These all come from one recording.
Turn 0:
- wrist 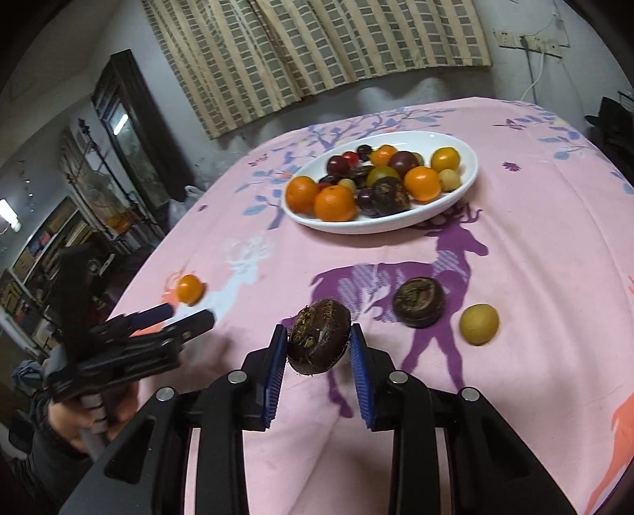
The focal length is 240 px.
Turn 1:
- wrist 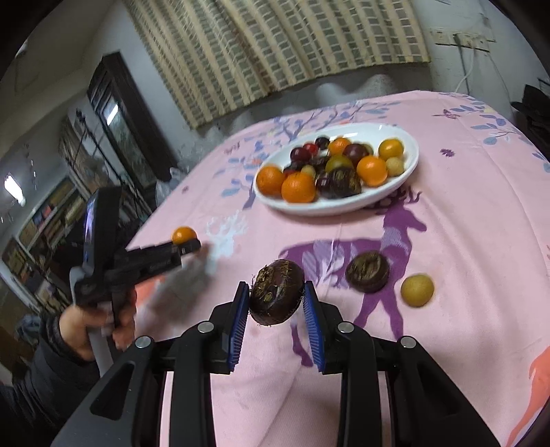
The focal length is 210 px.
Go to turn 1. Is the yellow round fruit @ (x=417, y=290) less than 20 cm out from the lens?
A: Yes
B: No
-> A
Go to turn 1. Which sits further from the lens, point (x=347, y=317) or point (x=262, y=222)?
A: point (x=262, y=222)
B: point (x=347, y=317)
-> A
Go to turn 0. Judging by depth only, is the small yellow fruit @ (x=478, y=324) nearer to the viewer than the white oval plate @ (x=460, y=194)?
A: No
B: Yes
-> B
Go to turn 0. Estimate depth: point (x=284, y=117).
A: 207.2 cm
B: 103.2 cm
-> B
